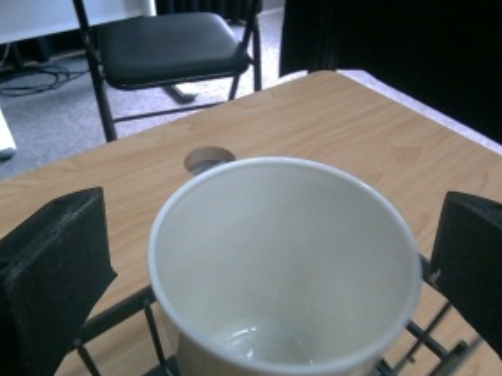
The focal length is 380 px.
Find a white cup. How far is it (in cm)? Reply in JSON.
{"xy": [285, 269], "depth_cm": 15.2}
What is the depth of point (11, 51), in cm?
174.2
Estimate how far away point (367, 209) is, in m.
0.12
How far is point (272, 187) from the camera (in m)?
0.13
